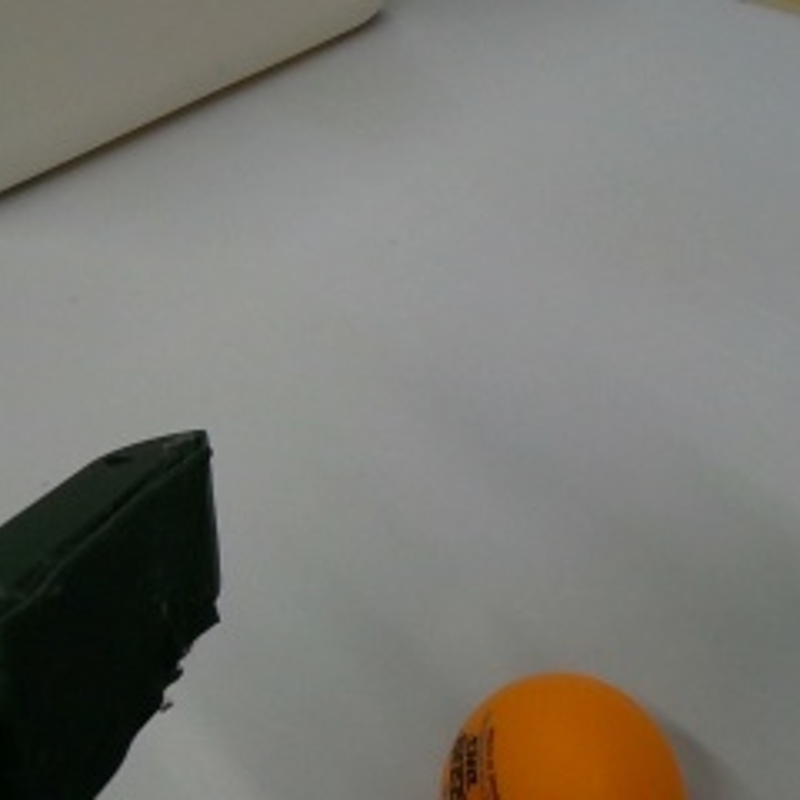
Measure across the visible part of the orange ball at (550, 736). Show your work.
True size ≈ 3.3 cm
Edge pixels: (458, 736), (661, 736)
Size in pixels = 661 - 458 = 203 px
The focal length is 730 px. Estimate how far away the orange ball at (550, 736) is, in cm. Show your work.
Depth = focal length * true size / size in pixels = 730 * 3.3 / 203 = 11.9 cm
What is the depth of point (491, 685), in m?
0.151
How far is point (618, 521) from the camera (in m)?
0.173
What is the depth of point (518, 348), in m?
0.211
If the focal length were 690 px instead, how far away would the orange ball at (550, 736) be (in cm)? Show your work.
Depth = focal length * true size / size in pixels = 690 * 3.3 / 203 = 11.2 cm
